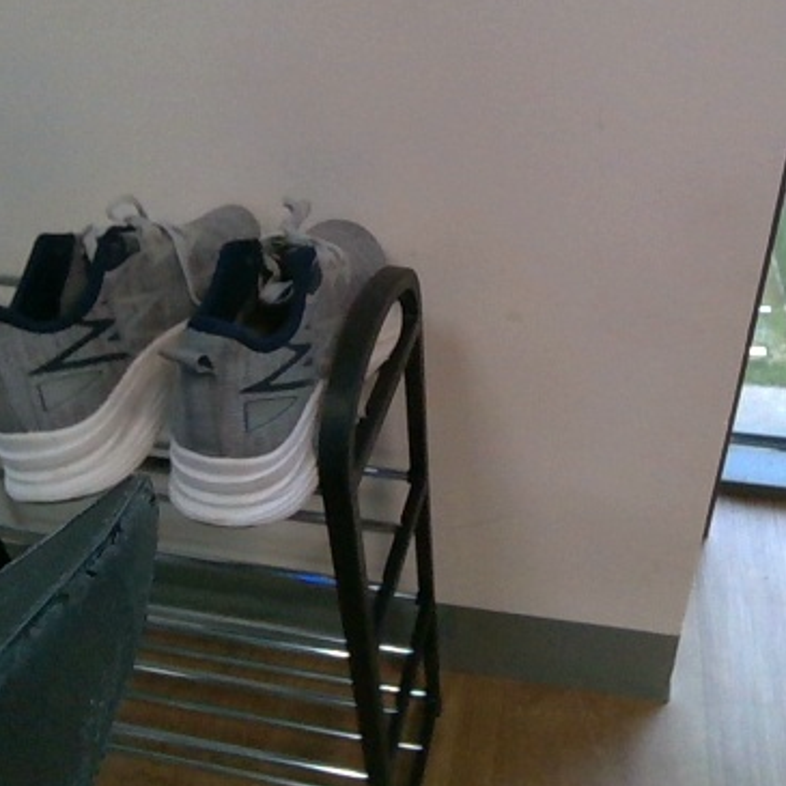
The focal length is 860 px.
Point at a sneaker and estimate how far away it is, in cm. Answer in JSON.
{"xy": [72, 373], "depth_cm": 41.1}
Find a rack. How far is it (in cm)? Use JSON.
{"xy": [283, 679], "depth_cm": 93.8}
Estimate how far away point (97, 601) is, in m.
0.082
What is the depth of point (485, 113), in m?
0.573
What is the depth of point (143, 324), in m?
0.448
